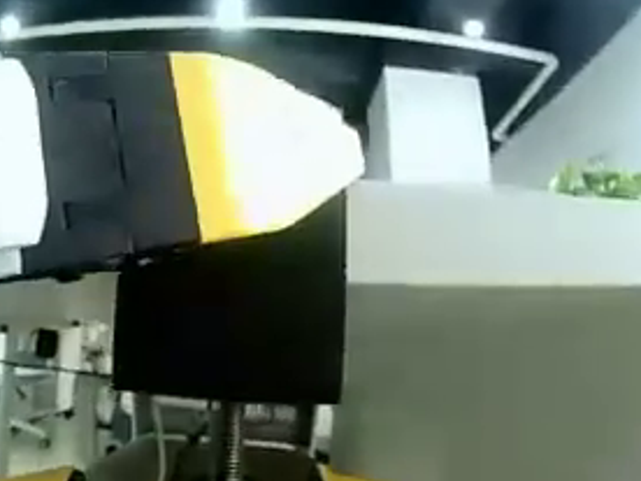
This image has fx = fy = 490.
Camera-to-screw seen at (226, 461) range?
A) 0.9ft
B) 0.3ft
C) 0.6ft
B

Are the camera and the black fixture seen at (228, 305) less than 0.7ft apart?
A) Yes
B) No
A

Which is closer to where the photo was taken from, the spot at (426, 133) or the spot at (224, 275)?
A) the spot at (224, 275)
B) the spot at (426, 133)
A

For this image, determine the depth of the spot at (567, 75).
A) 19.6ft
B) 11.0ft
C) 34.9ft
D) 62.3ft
B

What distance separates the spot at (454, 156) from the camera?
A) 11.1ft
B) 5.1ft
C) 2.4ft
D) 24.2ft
A

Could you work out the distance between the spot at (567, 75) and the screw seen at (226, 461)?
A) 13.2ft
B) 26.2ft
A

